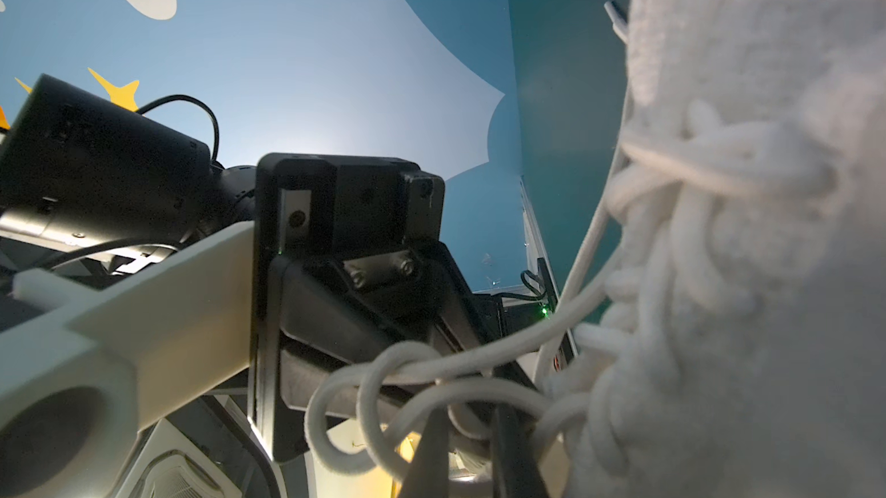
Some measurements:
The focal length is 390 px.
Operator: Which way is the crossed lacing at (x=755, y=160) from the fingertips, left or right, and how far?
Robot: right by 1.5 inches
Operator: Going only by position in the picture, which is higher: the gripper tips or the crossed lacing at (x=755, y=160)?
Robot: the crossed lacing at (x=755, y=160)
